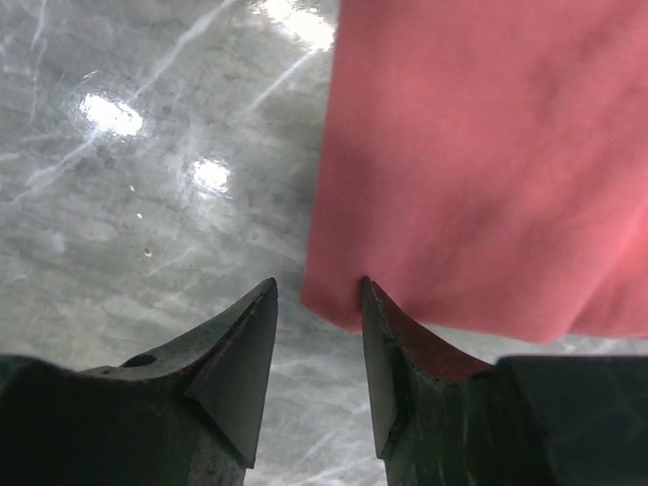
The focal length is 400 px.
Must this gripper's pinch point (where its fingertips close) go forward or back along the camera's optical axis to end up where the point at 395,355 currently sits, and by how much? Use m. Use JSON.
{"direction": "back", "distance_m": 0.070}

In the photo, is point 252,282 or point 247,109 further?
point 252,282

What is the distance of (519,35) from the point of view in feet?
0.44

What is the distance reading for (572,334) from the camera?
0.575 ft

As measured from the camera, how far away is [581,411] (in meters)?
0.03

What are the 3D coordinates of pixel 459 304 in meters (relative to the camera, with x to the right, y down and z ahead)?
(0.053, 0.027, 0.167)

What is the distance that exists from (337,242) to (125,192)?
0.08 metres

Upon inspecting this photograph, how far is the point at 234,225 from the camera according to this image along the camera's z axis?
0.512ft

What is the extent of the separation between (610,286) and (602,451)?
0.544ft

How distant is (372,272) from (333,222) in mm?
26

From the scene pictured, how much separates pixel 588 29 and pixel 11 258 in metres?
0.23

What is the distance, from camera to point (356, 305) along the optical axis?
167 millimetres

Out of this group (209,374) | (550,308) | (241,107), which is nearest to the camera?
(209,374)

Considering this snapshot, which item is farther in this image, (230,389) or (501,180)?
(501,180)

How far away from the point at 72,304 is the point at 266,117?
0.368 ft

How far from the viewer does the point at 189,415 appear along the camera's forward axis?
0.204 feet

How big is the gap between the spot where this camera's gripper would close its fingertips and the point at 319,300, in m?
0.02

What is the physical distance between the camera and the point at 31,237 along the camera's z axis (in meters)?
0.15

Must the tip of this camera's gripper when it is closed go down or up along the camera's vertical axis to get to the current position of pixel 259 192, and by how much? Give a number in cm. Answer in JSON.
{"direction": "up", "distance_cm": 3.7}

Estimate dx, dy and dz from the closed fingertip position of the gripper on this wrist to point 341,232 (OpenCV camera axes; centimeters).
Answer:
(0.9, -2.2, 0.7)

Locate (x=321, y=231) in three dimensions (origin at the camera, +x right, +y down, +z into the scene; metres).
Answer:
(-0.004, -0.004, 0.158)

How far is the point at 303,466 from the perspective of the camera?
0.20m

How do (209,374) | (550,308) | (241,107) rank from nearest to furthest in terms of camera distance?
1. (209,374)
2. (241,107)
3. (550,308)

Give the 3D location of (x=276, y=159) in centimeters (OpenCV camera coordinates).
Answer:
(-2.1, -3.0, 14.9)

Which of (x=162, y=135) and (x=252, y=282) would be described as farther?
(x=252, y=282)

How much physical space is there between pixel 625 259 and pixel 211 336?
164 mm

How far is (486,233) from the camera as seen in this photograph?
15.9 centimetres
